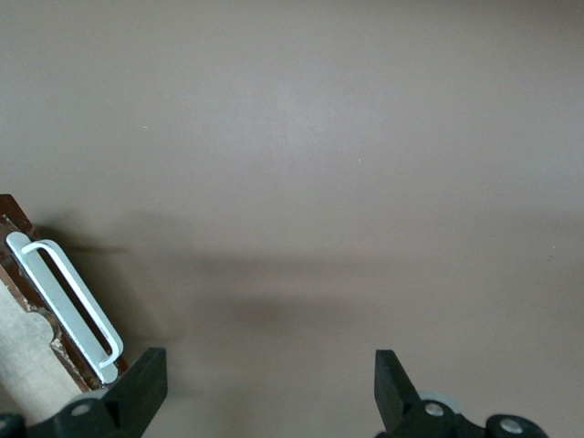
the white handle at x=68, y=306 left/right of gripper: left
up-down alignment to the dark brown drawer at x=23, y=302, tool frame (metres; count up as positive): -0.08
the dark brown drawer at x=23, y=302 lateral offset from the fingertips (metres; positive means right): -0.30
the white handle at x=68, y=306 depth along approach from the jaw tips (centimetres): 25
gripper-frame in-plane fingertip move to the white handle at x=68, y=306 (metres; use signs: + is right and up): (-0.26, -0.09)
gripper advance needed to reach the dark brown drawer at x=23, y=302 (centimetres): 23
